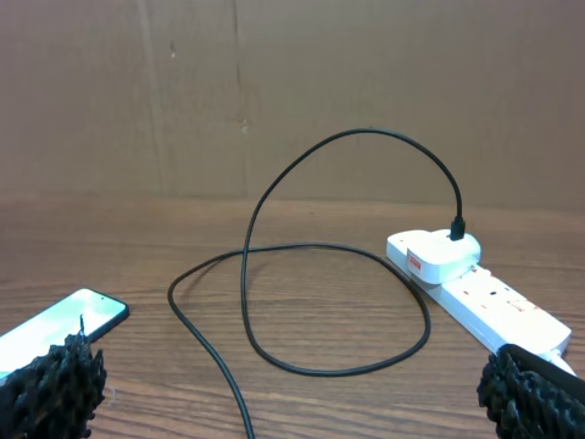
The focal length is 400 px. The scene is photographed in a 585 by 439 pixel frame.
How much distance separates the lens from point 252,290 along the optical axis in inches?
16.84

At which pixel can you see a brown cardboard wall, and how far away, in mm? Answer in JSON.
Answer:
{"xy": [307, 84], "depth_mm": 573}

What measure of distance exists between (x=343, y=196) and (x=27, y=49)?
0.540 metres

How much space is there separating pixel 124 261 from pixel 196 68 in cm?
29.8

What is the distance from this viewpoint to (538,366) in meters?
0.079

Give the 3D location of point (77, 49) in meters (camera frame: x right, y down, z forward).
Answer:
(-0.326, -0.258, 0.602)

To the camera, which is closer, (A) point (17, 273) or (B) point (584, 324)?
(B) point (584, 324)

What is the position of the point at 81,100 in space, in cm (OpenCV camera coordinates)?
(-33.7, -19.0, 63.5)

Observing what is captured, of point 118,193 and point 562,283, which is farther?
point 118,193

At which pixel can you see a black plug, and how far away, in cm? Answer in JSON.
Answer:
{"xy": [458, 232], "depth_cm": 38.8}

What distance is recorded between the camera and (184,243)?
528mm

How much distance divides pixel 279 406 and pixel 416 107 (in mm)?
443

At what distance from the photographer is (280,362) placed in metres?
0.332

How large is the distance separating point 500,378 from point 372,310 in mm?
305

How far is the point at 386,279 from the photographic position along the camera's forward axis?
0.437 metres

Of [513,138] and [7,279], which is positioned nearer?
[7,279]

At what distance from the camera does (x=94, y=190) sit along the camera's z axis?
70.0cm

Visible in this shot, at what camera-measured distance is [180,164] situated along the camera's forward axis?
65.4cm

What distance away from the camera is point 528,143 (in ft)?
1.831
